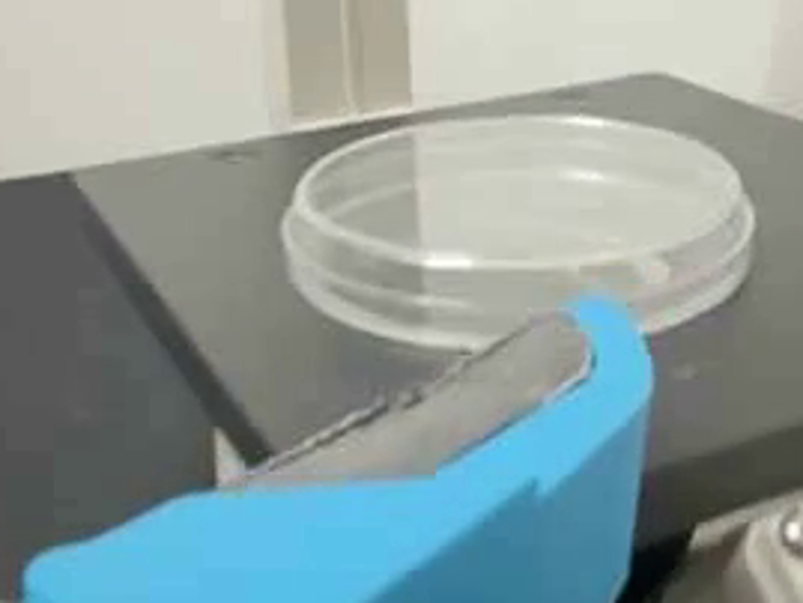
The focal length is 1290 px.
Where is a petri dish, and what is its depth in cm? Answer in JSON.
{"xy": [431, 234], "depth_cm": 24.4}
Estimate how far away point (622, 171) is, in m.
0.267
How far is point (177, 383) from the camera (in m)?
0.579
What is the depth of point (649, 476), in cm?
17.9
